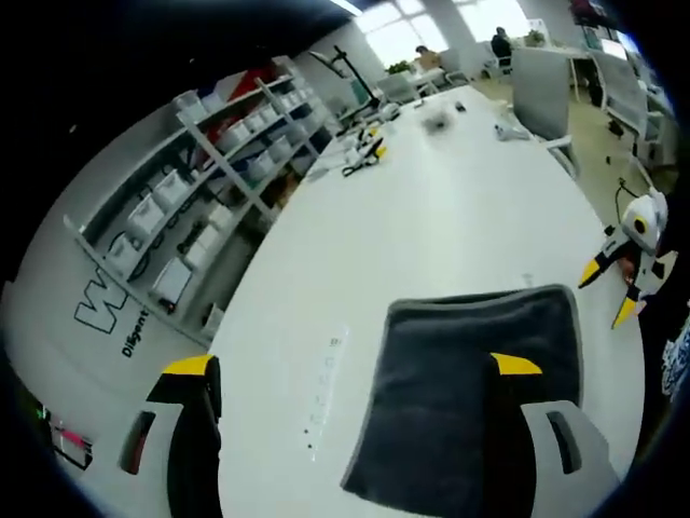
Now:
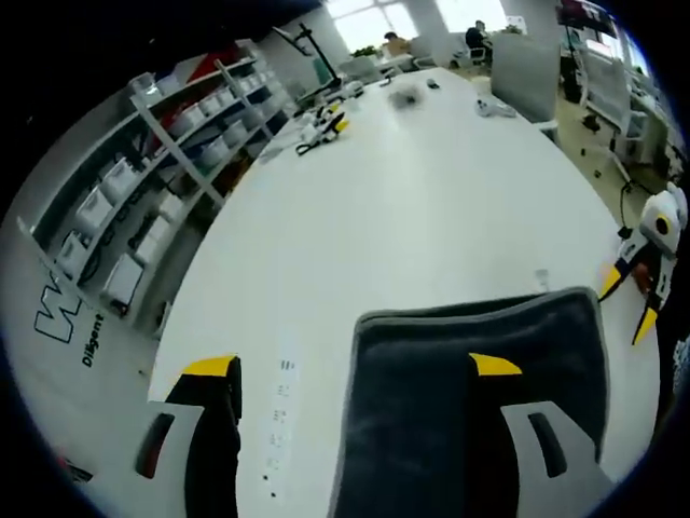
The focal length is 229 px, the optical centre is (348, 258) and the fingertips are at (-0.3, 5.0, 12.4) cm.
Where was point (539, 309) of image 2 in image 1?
[519, 301]
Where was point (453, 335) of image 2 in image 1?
[455, 317]
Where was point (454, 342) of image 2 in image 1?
[454, 323]
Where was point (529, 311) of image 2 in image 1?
[511, 302]
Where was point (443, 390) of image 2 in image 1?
[445, 357]
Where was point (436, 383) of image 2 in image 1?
[441, 352]
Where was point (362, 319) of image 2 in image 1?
[393, 304]
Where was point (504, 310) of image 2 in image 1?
[492, 300]
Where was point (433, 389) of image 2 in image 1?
[439, 356]
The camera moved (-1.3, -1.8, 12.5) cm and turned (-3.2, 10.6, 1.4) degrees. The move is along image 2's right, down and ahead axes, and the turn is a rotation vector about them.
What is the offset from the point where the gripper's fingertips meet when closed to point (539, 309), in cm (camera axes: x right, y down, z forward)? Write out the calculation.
Same point in image 1: (519, 301)
Lens distortion: too large to triangulate
Estimated depth ≈ 19.7 cm
Right of the camera ≈ 22.8 cm
Down from the camera ≈ 6.0 cm
Offset = (right, down, depth) − fingertips = (22.8, 6.0, 19.7) − (-0.3, 5.0, 12.4) = (23.1, 1.0, 7.3) cm
Is that point where the fingertips would close? no
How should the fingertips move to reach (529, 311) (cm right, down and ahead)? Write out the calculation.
Same point in image 1: (511, 302)
Lens distortion: too large to triangulate
Estimated depth ≈ 20.2 cm
Right of the camera ≈ 21.4 cm
Down from the camera ≈ 6.2 cm
Offset = (right, down, depth) − fingertips = (21.4, 6.2, 20.2) − (-0.3, 5.0, 12.4) = (21.7, 1.2, 7.8) cm
Is that point where the fingertips would close? no
